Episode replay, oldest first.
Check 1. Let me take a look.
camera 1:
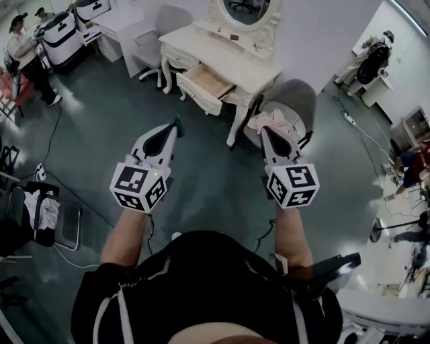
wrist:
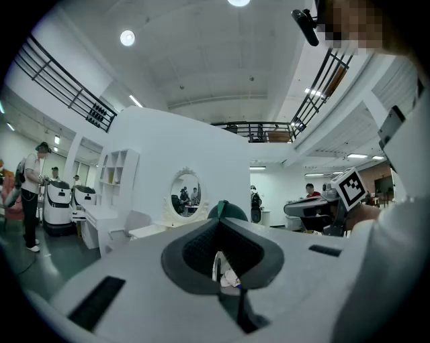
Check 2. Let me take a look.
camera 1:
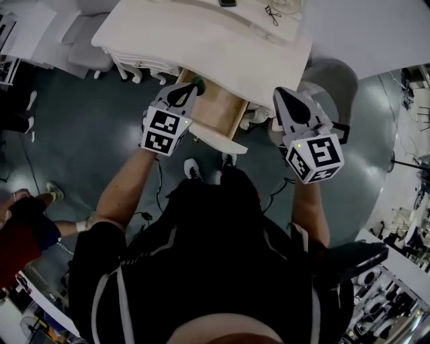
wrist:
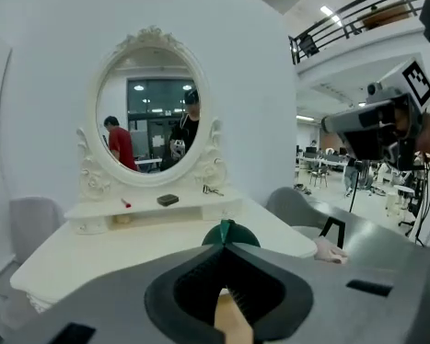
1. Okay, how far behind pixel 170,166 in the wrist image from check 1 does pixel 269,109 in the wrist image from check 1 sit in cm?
304
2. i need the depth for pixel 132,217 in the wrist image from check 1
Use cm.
126
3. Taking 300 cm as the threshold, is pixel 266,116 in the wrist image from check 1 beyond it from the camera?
Yes
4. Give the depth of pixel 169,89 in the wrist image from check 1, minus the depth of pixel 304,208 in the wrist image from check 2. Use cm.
313
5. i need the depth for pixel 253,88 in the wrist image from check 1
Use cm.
380
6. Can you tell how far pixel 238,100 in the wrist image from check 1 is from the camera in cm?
448
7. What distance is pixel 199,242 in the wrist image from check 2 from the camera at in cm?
42
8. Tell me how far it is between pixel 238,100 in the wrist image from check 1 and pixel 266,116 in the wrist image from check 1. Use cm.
189
